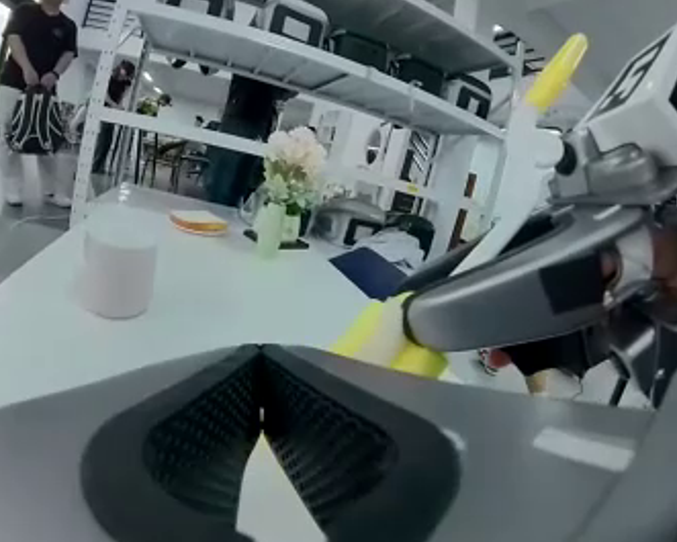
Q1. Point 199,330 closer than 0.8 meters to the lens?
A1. Yes

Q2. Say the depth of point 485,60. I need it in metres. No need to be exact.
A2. Around 1.49 meters

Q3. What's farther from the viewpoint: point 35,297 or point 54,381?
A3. Point 35,297

